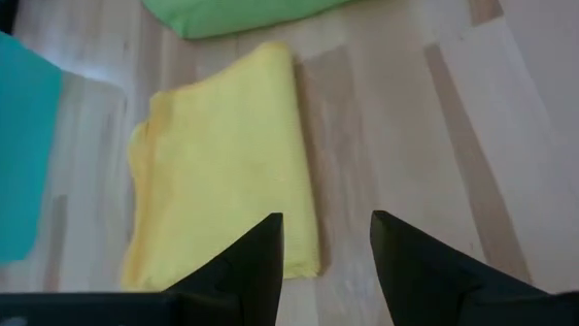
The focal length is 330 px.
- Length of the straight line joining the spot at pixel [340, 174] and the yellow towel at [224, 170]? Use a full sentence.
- The actual distance between the spot at pixel [340, 174] and the yellow towel at [224, 170] is close to 9.0 cm.
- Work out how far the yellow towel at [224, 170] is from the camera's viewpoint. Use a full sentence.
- In camera coordinates, the yellow towel at [224, 170] has a depth of 24.6 cm.
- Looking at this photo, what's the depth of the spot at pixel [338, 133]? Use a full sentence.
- The spot at pixel [338, 133] has a depth from the camera of 21.1 cm.
